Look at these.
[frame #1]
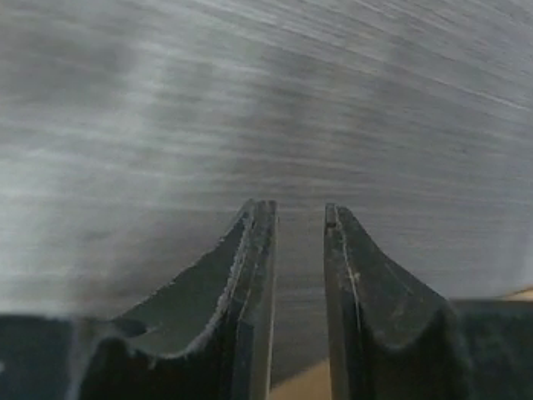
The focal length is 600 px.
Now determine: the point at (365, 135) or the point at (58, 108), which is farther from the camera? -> The point at (365, 135)
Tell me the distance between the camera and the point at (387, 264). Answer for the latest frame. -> 10.0 cm
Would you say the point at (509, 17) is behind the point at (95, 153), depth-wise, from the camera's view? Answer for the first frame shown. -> Yes
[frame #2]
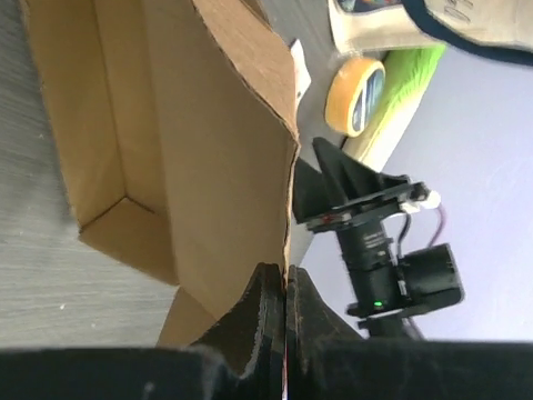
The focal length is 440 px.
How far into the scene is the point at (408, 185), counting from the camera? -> 48.1 cm
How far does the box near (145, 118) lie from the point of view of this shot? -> 26.7 cm
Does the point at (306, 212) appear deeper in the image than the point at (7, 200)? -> Yes
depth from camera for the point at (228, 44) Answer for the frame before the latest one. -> 19.2 cm
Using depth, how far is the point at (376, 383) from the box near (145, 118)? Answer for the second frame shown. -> 25.6 cm
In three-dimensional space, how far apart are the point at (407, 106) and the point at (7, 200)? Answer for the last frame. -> 58.3 cm
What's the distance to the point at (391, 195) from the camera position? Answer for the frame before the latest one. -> 27.1 cm
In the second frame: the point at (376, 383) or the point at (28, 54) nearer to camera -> The point at (376, 383)
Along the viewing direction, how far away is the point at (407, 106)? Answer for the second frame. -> 68.7 cm
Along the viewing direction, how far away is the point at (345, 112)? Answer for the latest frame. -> 58.1 cm
